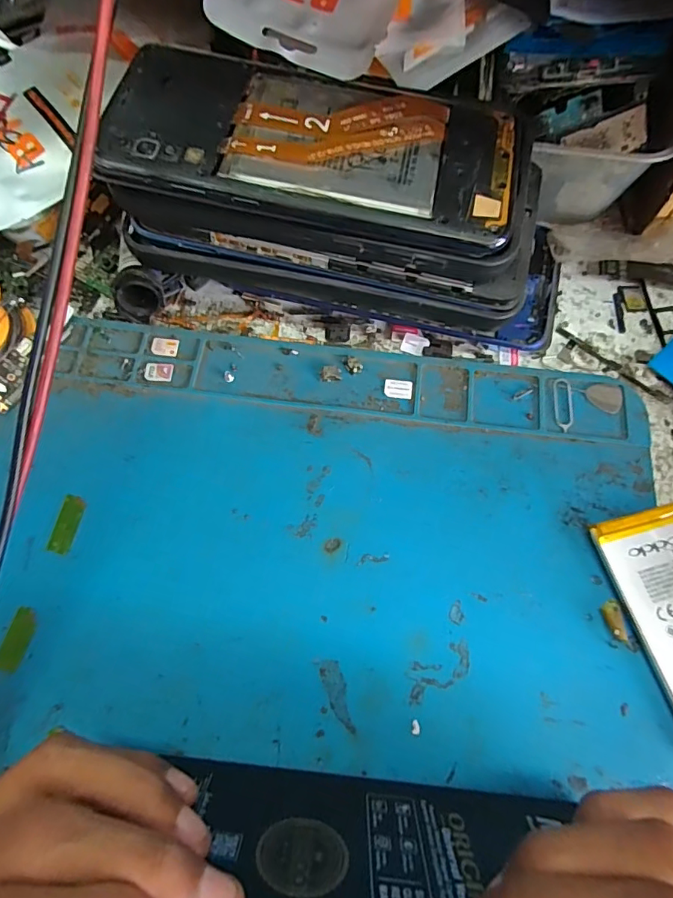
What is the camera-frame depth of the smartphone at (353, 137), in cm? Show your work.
Edges: (100, 123), (528, 199)
Actual span parallel to the image plane ≈ 16.8 cm
Span in pixels = √((528 − 100)² + (199 − 123)²) = 435 px
Focal length ≈ 480 px
Depth = focal length × actual span / span in pixels = 480 × 16.8 / 435 = 18.5 cm
